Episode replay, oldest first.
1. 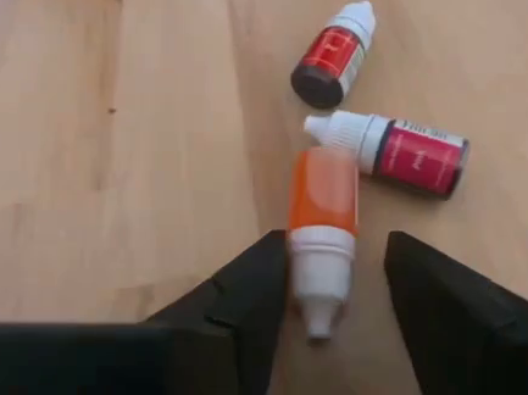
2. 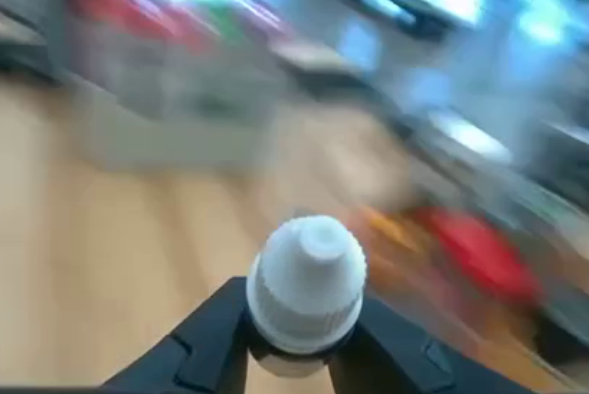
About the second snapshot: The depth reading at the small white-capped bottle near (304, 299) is 8 centimetres.
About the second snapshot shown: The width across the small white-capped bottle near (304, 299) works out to 2 centimetres.
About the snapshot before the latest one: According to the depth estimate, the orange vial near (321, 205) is 10 centimetres from the camera.
